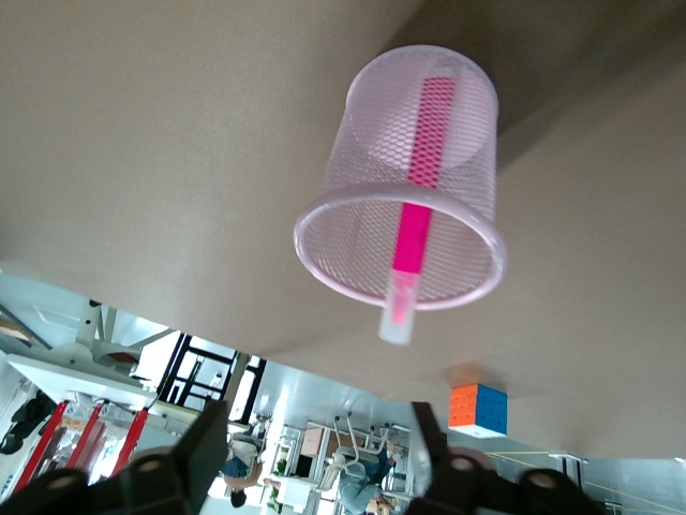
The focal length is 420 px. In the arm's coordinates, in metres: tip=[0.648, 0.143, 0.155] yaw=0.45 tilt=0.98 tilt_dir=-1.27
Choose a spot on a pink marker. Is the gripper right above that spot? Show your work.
Pink marker: pixel (413, 220)
Spot straight below the gripper: (364, 221)
Error right in the image ≈ 0.024 m
Error up in the image ≈ 0.004 m
Image right, in the arm's axes = (cos(yaw), sin(yaw)) = (cos(0.45), sin(0.45)) = (0.900, 0.435)
Image up, in the arm's axes = (-sin(yaw), cos(yaw)) = (-0.435, 0.900)
Move = error right × image right + error up × image up = 0.024 × (0.900, 0.435) + 0.004 × (-0.435, 0.900) = (0.020, 0.014) m
New position = tip + move = (0.648, 0.143) + (0.020, 0.014) = (0.668, 0.157) m
Length of the move = √(0.020² + 0.014²) = 0.024 m
Lined up (within 0.02 m)? 0.024 ≥ 0.02, so no
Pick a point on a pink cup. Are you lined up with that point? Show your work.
Pink cup: pixel (402, 182)
Spot straight below the gripper: (364, 221)
Error right in the image ≈ 0.016 m
Error up in the image ≈ 0.059 m
Image right, in the arm's axes = (cos(yaw), sin(yaw)) = (cos(0.45), sin(0.45)) = (0.900, 0.435)
Image up, in the arm's axes = (-sin(yaw), cos(yaw)) = (-0.435, 0.900)
Move = error right × image right + error up × image up = 0.016 × (0.900, 0.435) + 0.059 × (-0.435, 0.900) = (-0.011, 0.060) m
New position = tip + move = (0.648, 0.143) + (-0.011, 0.060) = (0.637, 0.203) m
Length of the move = √((-0.011)² + 0.060²) = 0.061 m
Lined up (within 0.02 m)? 0.061 ≥ 0.02, so no
